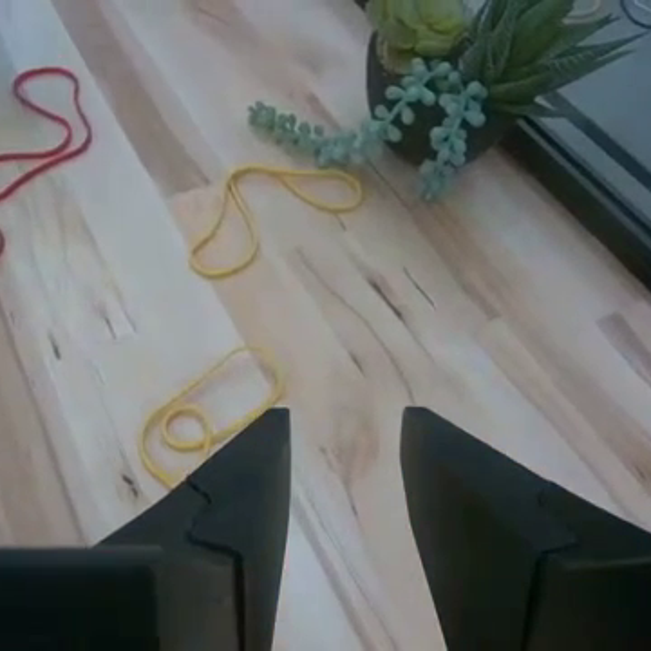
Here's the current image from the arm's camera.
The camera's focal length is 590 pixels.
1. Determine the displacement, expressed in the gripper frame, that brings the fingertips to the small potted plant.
Right: 7.9 centimeters, up: 7.5 centimeters, forward: 24.1 centimeters.
